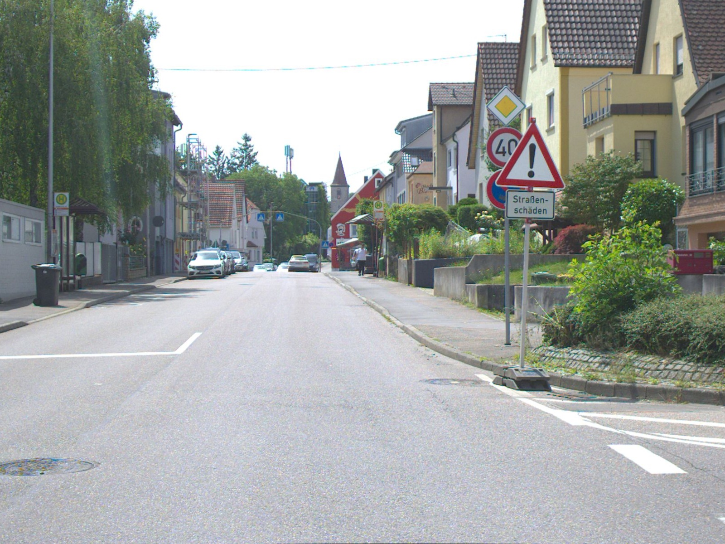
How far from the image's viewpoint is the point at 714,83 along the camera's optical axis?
136 feet

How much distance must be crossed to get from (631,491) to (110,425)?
5.12 metres

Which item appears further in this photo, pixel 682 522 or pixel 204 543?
pixel 682 522

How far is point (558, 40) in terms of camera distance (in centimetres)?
6091

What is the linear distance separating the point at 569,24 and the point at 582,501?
166 feet

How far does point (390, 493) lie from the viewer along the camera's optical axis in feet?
31.2

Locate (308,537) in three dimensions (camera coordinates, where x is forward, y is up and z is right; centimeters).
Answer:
(796, -135, -28)

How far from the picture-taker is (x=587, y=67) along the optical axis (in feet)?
187

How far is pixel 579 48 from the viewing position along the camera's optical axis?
57495mm

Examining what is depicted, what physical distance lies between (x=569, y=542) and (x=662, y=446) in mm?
3999

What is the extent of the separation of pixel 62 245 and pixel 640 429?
37.6 m

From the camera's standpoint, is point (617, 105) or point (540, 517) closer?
point (540, 517)

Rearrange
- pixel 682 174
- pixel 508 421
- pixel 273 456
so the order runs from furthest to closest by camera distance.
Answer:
pixel 682 174 → pixel 508 421 → pixel 273 456

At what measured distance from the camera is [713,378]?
16167mm

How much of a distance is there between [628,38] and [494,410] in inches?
1788

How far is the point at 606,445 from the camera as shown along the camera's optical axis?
11.7 meters

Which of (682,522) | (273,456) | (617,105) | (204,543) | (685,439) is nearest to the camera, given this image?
(204,543)

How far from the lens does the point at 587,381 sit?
17.3m

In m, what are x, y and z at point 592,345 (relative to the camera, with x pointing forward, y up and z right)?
(18.62, -0.87, 2.76)

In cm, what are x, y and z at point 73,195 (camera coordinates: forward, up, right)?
(4839, 237, -899)

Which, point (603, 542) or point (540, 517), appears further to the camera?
point (540, 517)

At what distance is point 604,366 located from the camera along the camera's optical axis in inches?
698

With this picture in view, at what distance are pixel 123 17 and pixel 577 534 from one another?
150 feet
